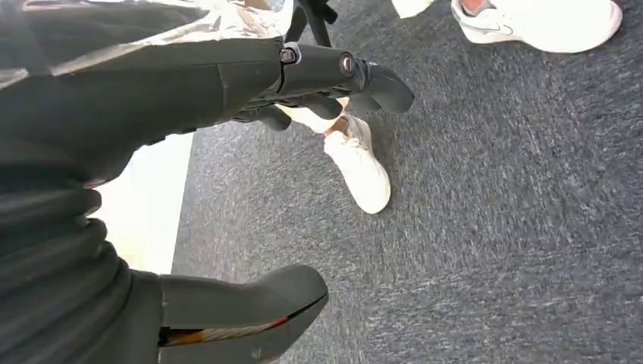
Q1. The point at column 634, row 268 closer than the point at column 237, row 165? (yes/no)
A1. yes

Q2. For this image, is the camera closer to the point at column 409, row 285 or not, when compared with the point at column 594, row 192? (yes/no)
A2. no

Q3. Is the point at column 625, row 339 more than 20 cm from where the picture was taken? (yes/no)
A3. yes

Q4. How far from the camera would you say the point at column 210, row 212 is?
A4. ~136 cm

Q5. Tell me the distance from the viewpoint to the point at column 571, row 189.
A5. ~53 cm

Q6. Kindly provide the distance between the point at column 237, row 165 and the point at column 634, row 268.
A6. ~118 cm

